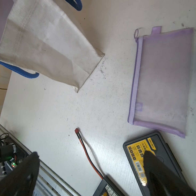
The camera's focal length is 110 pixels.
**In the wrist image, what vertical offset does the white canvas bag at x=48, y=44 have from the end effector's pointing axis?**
75 millimetres up

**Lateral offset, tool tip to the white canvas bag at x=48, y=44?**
97 millimetres left

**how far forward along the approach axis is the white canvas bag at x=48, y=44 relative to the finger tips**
about 217 millimetres

